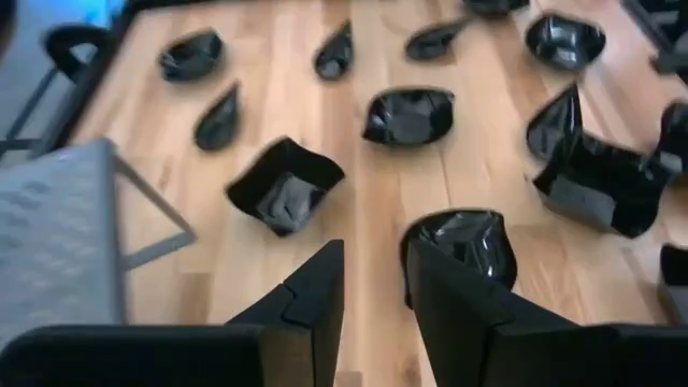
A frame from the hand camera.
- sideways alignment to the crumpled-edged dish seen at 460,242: 8cm to the right
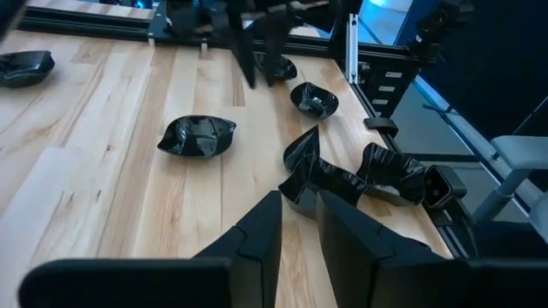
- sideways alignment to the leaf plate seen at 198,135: 11cm to the left
